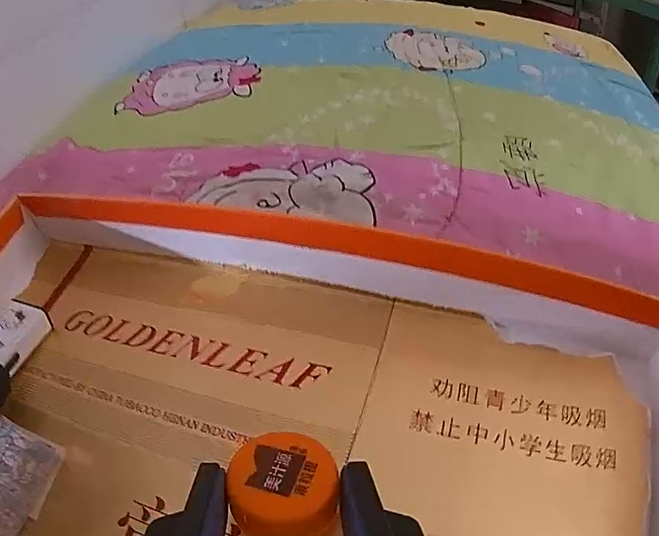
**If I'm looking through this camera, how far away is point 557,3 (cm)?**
Seen from the camera, point 557,3 lies at a depth of 149.3 cm.

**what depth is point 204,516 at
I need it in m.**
The range from the camera to point 204,516 is 0.082 m.

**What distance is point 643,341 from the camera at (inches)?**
The estimated depth of point 643,341 from the camera is 5.9 in.

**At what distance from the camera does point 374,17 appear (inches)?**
In camera coordinates, point 374,17 has a depth of 18.0 in.

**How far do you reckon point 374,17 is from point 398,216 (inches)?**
The distance separating point 374,17 and point 398,216 is roughly 13.5 in.

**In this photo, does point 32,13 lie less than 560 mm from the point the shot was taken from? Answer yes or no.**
Yes

